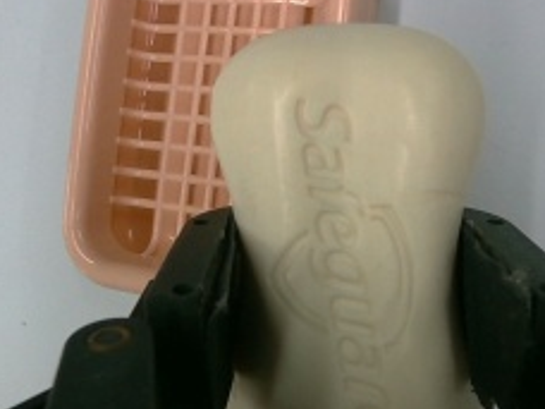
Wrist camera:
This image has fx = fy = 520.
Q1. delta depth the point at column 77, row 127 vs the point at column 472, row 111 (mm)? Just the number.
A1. 87

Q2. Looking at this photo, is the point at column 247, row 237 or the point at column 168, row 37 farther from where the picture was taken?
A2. point at column 168, row 37

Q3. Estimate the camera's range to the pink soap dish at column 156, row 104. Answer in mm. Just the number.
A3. 179

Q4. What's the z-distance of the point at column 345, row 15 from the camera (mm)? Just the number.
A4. 141

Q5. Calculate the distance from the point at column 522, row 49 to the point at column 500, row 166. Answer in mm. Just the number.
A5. 37

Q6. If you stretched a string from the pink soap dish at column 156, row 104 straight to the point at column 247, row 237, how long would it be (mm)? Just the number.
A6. 104

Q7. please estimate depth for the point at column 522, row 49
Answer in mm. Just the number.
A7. 159

